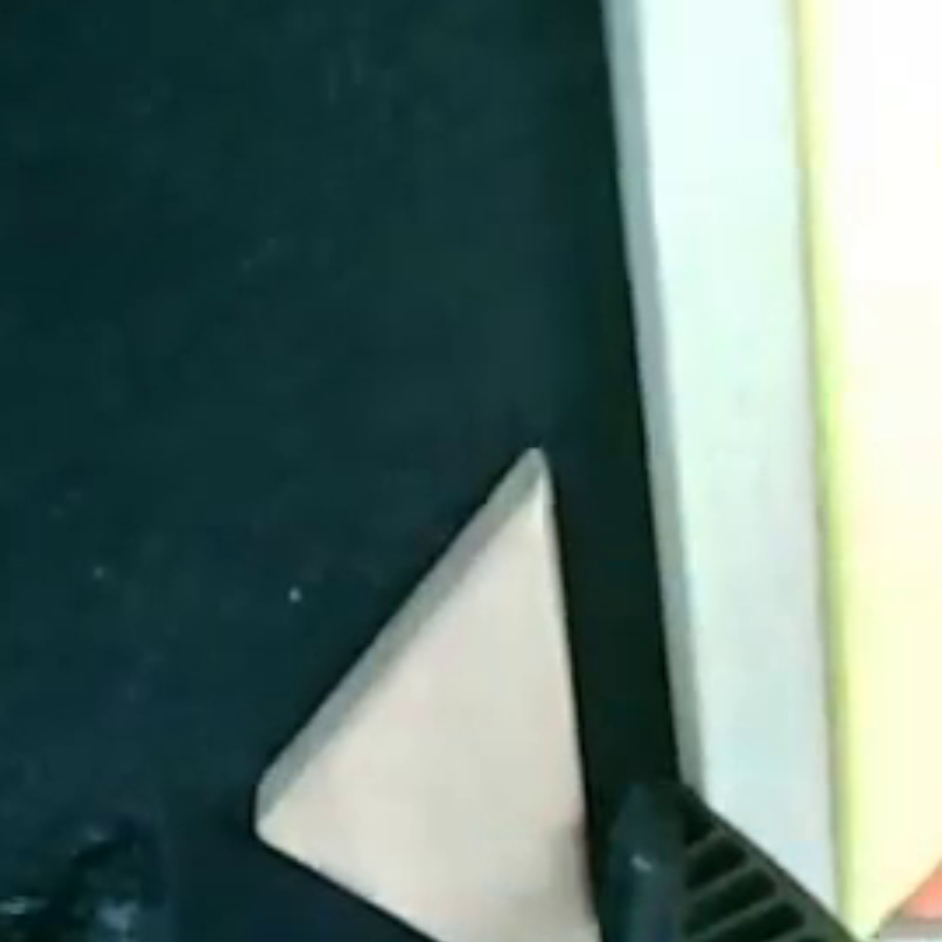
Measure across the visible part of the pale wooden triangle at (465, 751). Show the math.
True size ≈ 2.4 cm
Edges: (269, 771), (576, 741)
Size in pixels = sqrt((576 - 269)^2 + (771 - 741)^2) = 308 px
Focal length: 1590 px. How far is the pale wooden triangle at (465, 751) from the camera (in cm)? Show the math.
Distance = focal length * true size / size in pixels = 1590 * 2.4 / 308 = 12.4 cm
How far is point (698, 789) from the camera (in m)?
0.121
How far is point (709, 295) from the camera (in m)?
0.104
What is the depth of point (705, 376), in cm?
10.7
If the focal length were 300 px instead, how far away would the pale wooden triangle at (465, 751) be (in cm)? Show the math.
Distance = focal length * true size / size in pixels = 300 * 2.4 / 308 = 2.3 cm
